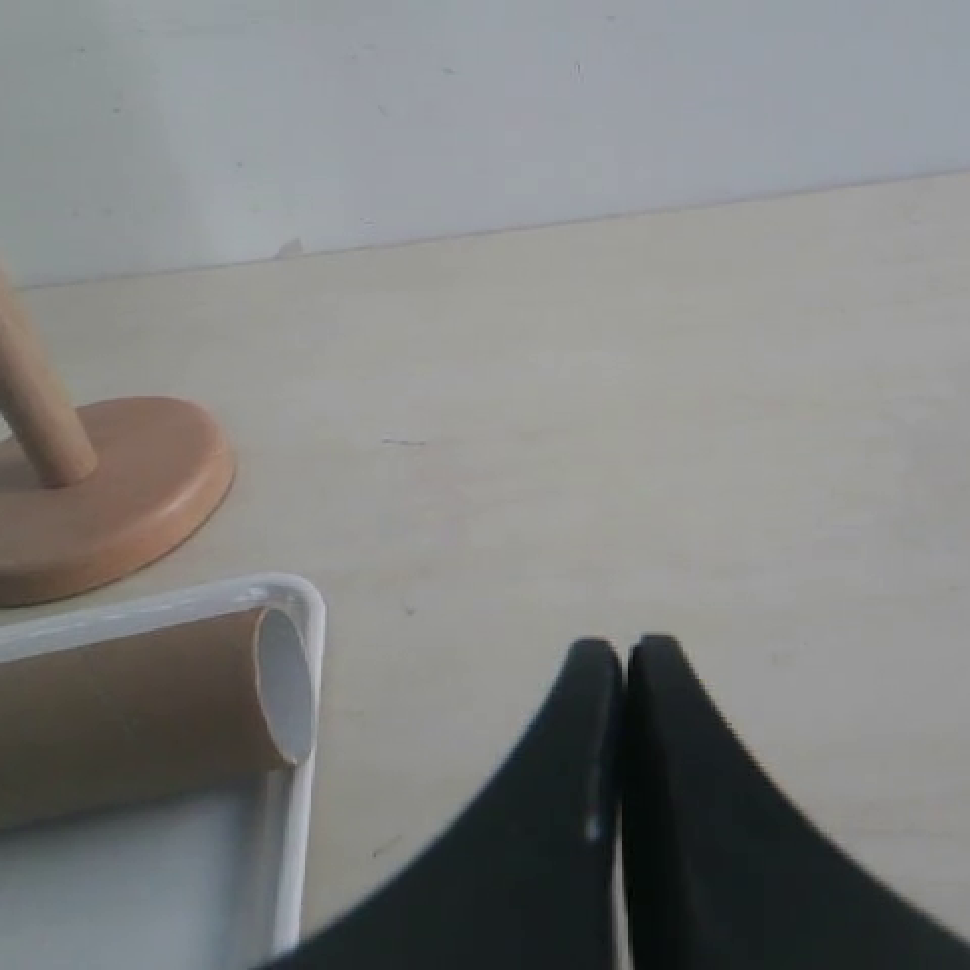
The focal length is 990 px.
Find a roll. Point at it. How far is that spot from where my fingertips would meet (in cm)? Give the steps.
Where the fingertips would meet: at (627, 707), depth ~ 12.0 cm
Roll: at (192, 706), depth ~ 29.2 cm
Forward = object depth - fingertip depth = 29.2 - 12.0 = 17.2 cm
Right of the fingertips ~ -12.7 cm
Down from the fingertips ~ 4.5 cm
Total distance = sqrt(forward**2 + right**2 + down**2) = sqrt(17.2**2 + (-12.7)**2 + 4.5**2) = 21.8 cm
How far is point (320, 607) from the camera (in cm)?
38.1
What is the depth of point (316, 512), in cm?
44.4
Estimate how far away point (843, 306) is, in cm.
54.1
